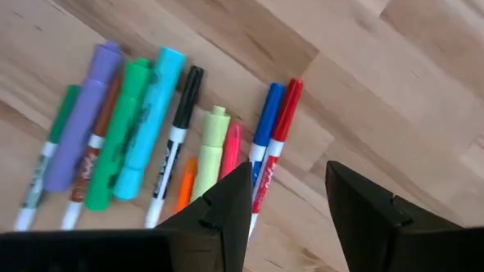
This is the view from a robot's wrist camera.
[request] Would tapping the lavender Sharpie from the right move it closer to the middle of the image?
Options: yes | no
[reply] no
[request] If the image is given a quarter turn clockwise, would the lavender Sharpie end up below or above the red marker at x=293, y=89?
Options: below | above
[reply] above
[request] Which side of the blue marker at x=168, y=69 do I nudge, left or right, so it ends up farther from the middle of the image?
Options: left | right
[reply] right
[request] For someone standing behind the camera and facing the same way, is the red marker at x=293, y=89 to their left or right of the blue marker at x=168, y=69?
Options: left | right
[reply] right
